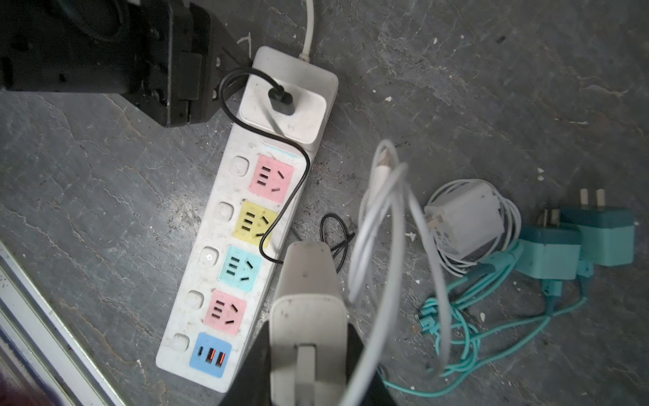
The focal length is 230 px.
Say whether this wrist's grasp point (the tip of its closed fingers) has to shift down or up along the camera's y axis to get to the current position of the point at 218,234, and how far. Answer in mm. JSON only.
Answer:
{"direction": "up", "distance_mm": 23}

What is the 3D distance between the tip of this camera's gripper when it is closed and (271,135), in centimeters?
14.5

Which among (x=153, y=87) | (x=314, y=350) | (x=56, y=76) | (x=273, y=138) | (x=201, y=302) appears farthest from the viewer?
(x=201, y=302)

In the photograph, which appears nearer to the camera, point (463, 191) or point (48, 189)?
point (463, 191)

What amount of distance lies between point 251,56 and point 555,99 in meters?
0.308

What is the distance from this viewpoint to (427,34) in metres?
0.226

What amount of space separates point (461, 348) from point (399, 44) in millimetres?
304

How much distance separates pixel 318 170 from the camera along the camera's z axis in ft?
0.775

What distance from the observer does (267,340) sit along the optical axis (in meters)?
0.083

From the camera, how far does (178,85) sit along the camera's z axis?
0.138 meters

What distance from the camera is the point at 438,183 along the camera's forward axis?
235 millimetres

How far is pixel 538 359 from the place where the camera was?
24.2 cm

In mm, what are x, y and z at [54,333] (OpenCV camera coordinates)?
(-286, 136, 253)

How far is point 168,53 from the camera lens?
0.411ft

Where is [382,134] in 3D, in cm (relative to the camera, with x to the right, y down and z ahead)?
(7.4, -6.6, 23.3)

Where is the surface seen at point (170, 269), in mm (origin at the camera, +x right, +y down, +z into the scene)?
(-152, 67, 246)

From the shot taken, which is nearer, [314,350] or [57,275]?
[314,350]

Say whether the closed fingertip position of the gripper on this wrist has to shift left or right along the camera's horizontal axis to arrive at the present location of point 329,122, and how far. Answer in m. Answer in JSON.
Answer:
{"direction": "right", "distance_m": 0.020}

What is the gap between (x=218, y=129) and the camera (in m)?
0.236

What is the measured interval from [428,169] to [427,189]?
0.79 inches

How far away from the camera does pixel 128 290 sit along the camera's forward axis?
0.248 metres

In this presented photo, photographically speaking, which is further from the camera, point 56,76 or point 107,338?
point 107,338

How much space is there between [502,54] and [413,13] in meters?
0.096

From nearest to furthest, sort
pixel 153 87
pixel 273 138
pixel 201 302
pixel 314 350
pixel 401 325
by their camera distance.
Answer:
pixel 314 350, pixel 153 87, pixel 273 138, pixel 201 302, pixel 401 325

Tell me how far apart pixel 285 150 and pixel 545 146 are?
0.861 feet

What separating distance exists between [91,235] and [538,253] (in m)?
0.452

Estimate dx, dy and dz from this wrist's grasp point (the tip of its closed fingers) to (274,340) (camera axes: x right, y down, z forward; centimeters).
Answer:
(-1.1, -0.8, -2.0)
